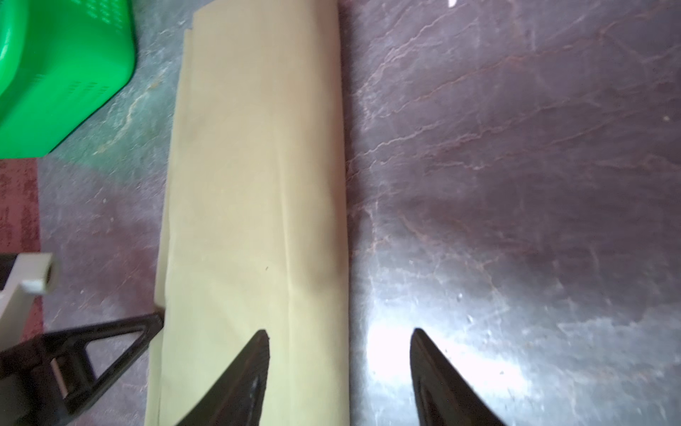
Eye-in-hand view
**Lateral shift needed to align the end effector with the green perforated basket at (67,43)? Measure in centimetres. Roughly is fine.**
Left: 25 centimetres.

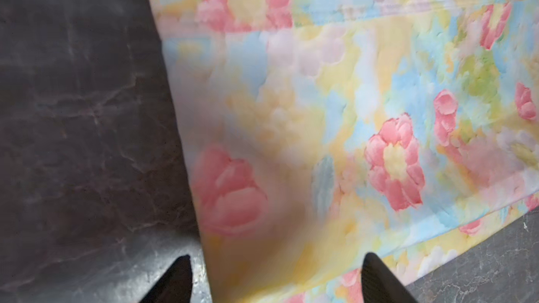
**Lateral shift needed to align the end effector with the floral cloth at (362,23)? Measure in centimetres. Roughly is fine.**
Right: 5 centimetres.

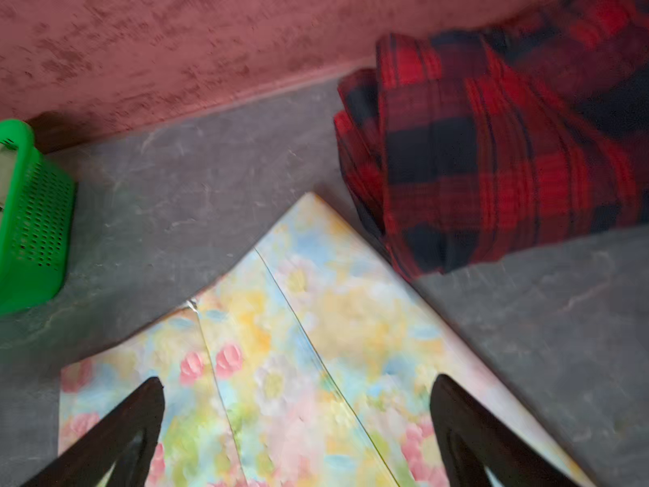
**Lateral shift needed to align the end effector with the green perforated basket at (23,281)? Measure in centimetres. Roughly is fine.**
Left: 33 centimetres.

